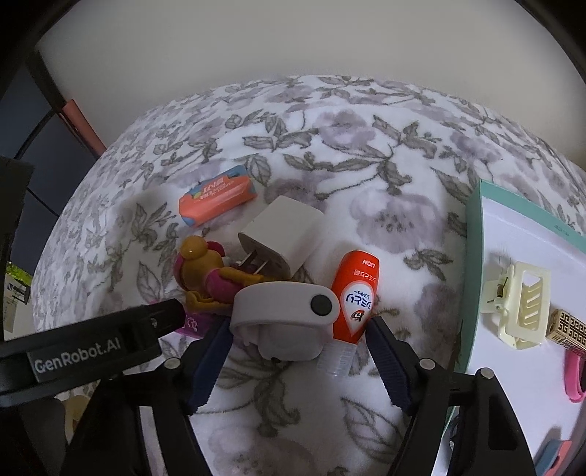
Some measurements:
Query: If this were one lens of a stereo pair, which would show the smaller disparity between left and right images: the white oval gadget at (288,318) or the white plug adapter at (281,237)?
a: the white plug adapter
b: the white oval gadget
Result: a
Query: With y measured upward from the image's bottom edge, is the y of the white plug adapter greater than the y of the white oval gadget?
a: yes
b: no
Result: a
